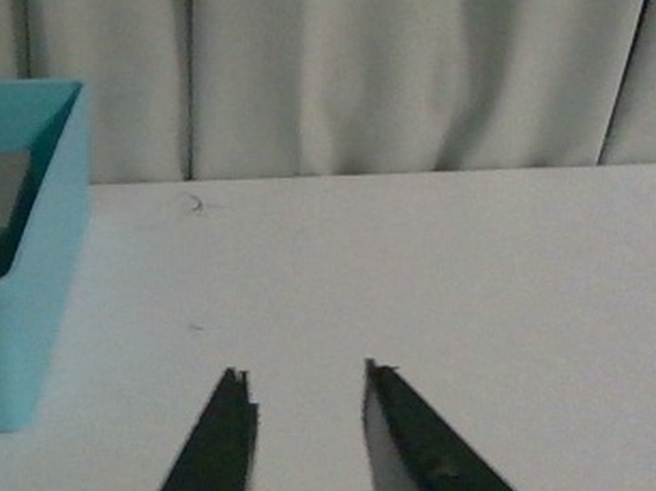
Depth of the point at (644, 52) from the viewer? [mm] It's about 651 millimetres away.
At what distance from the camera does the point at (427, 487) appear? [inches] Depth: 3.2 inches.
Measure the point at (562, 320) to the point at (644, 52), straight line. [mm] 229 millimetres
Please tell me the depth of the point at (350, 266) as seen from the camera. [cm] Depth: 58.2 centimetres.
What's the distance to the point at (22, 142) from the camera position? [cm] That's 58.0 centimetres.
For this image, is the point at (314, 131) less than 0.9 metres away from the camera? yes
